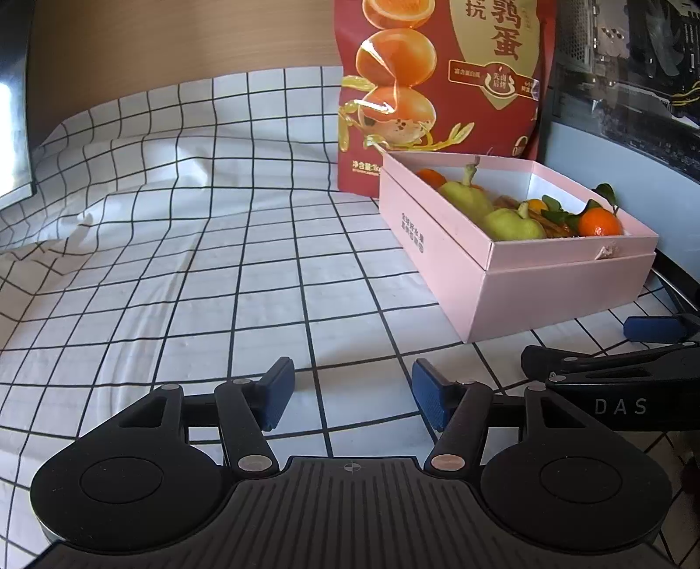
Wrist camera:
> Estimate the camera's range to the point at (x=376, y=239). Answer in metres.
Roughly 0.292 m
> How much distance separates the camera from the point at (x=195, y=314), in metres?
Roughly 0.208 m
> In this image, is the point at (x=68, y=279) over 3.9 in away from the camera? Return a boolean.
True
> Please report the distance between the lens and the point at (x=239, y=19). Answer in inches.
Roughly 11.4 in
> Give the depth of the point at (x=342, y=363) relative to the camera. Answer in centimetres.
Roughly 17.6 cm
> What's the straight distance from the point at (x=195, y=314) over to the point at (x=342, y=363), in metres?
Roughly 0.110 m
